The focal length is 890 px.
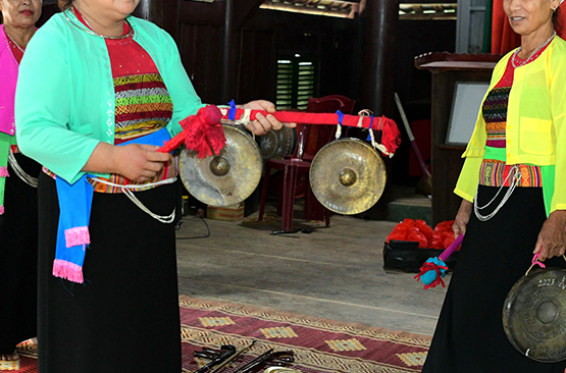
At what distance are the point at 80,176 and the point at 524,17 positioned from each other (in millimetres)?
1560

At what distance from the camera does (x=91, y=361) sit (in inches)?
103

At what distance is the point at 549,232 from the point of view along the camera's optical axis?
113 inches

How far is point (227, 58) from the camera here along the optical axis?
9.53 m

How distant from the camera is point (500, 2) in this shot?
7042 millimetres

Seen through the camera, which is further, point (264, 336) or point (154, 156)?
point (264, 336)

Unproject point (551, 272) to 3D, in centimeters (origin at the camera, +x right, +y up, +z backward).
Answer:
(89, -29, -295)

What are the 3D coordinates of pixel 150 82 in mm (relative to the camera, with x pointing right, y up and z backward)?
(-389, 306, -2643)

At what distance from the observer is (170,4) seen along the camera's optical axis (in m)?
5.07

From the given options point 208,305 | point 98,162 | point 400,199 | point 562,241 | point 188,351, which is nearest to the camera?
point 98,162

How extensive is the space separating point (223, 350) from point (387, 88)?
5.04 m

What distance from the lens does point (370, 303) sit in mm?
5362

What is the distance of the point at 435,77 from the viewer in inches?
289

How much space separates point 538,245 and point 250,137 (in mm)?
1093

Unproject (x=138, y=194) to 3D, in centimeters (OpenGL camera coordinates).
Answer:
(-42, -2, -261)

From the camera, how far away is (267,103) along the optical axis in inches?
111

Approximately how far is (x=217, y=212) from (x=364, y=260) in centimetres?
216

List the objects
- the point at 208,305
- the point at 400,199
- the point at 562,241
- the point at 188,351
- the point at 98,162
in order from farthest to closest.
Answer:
the point at 400,199 → the point at 208,305 → the point at 188,351 → the point at 562,241 → the point at 98,162

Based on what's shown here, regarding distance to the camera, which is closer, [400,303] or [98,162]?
[98,162]

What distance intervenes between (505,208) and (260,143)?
4.69 meters

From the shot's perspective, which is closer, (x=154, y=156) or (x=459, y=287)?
(x=154, y=156)

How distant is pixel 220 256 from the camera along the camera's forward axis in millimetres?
6621

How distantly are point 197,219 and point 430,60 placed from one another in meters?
2.56
